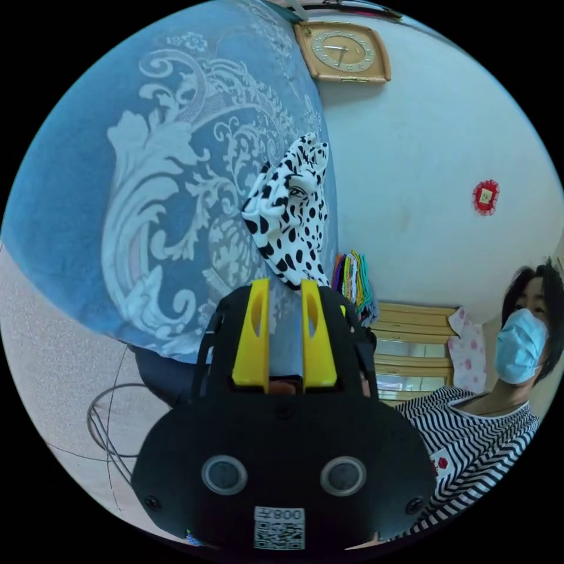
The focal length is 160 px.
### Tell me by how much the spot at column 330, row 221 is farther from the camera than the spot at column 156, row 173. Use metres. Round it.
Something like 0.8 m.

### Estimate how far from the lens the spot at column 398, row 387 is. Use metres. Round it.
It's about 1.5 m away.

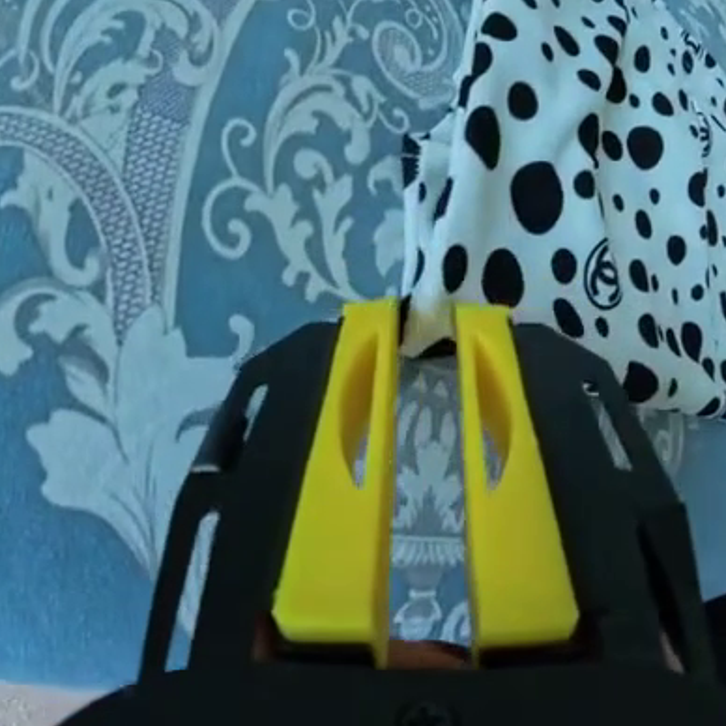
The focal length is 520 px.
### Tell me by how much the spot at column 75, row 244 is farther from the camera than the spot at column 242, row 693. Use metres. Round it.
Something like 0.1 m.

### Estimate how far from the lens the spot at column 255, row 6 is. Use metres. Round it.
It's about 0.2 m away.

